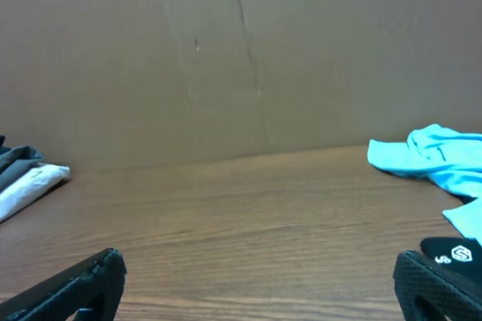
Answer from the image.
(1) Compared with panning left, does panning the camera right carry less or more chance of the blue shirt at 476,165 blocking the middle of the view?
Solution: more
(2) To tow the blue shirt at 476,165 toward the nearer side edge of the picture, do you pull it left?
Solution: no
